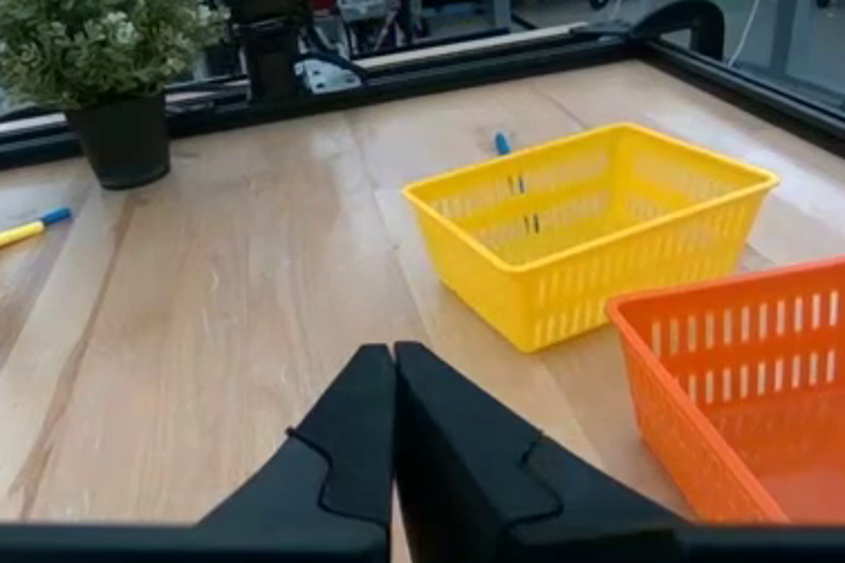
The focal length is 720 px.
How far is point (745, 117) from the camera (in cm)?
55.8
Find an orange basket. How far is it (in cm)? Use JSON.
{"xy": [830, 380], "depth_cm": 28.6}
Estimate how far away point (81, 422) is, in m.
0.35
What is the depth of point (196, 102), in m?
0.74
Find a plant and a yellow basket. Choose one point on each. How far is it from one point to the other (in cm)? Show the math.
Plant: at (97, 21), depth ≈ 52.4 cm
Yellow basket: at (606, 214), depth ≈ 43.5 cm
Difference in the image plane ≈ 36.5 cm
Depth difference = 52.4 - 43.5 = 8.9 cm
Total distance = √(difference in the image plane² + depth difference²) = √(36.5² + 8.9²) = 37.6 cm
